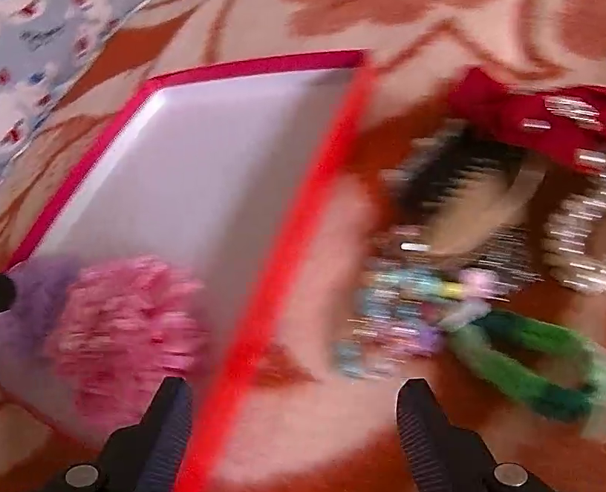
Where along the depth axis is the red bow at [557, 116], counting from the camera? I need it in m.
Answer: 0.191 m
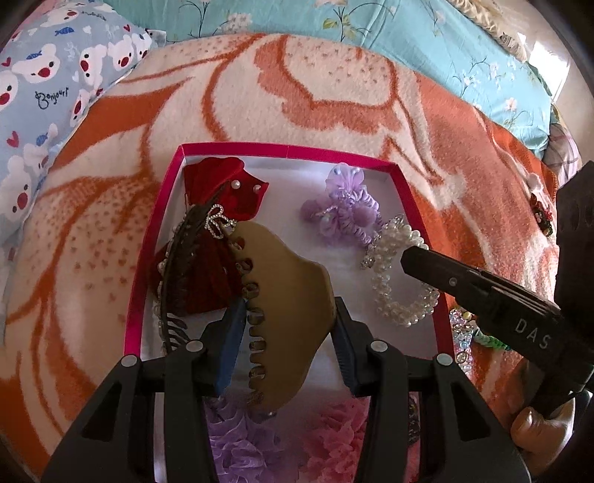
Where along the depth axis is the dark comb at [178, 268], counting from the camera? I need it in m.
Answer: 0.118 m
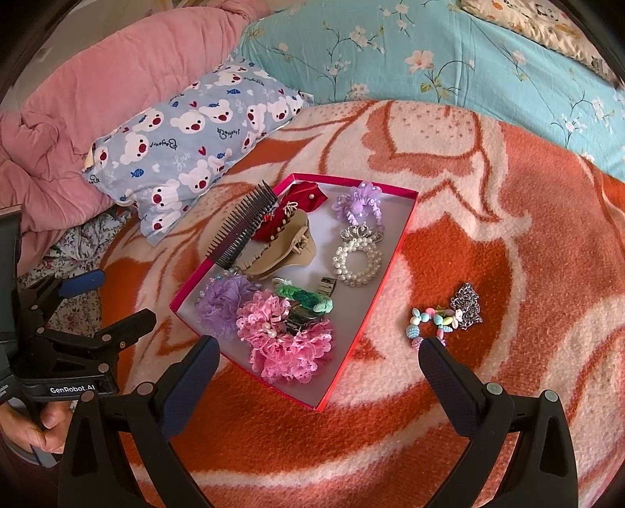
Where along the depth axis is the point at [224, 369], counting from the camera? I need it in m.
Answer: 0.216 m
